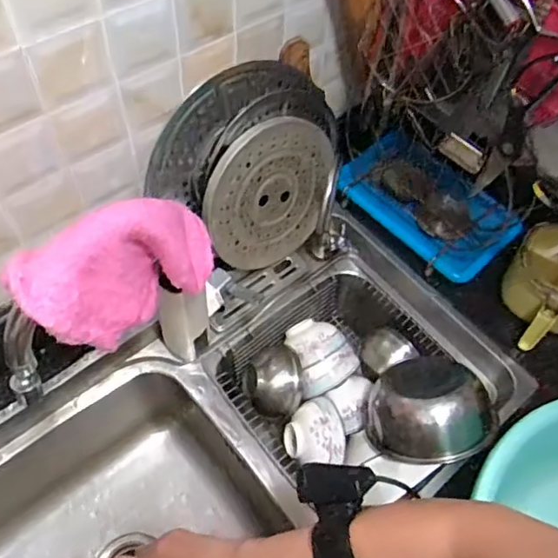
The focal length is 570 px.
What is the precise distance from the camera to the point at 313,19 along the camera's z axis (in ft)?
2.317

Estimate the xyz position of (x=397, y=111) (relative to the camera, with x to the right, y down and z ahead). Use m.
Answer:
(0.160, -0.225, 0.764)

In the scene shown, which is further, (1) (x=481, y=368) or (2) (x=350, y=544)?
(1) (x=481, y=368)

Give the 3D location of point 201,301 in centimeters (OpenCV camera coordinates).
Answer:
(-9.4, 2.7, 71.0)

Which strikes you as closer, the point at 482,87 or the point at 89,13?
the point at 89,13

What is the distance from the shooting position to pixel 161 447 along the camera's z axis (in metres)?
0.972

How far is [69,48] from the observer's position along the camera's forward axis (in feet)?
1.730

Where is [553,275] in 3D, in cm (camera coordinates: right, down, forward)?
(39.8, -0.4, 81.4)

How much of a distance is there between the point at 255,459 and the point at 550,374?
0.441 metres

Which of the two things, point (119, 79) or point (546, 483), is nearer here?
point (119, 79)

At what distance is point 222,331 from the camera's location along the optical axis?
83.6 cm

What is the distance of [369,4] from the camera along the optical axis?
66.7cm

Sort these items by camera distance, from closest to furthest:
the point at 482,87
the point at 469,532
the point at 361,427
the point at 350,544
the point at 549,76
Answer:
the point at 469,532, the point at 350,544, the point at 549,76, the point at 482,87, the point at 361,427

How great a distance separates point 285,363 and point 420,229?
289 millimetres

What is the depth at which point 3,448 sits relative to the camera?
75.0 centimetres

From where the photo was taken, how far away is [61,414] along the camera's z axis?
78.3 centimetres

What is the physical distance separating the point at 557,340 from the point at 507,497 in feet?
0.759

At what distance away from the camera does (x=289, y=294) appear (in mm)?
908

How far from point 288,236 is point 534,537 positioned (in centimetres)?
57.5

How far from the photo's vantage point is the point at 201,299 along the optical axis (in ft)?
2.323

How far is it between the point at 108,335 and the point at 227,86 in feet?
1.092

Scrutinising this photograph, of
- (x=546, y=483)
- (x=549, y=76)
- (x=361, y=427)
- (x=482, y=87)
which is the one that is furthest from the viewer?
(x=361, y=427)

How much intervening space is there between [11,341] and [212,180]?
0.336 metres
